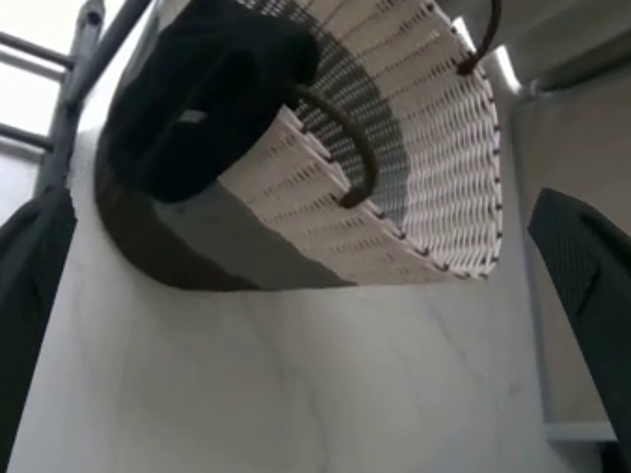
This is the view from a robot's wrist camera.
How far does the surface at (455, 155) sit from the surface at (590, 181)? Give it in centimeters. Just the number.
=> 79.9
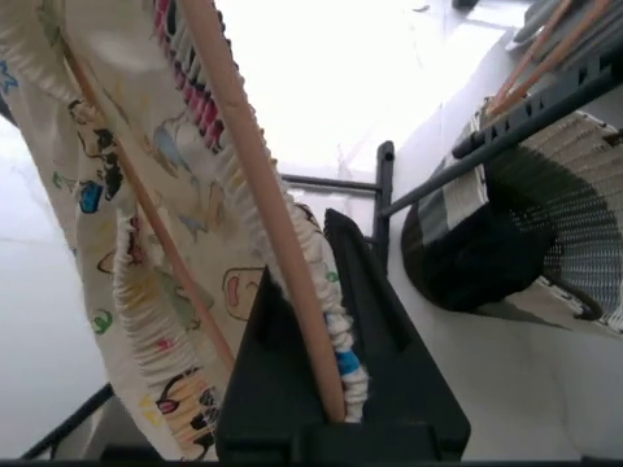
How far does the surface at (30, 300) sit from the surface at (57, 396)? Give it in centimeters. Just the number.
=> 24.1
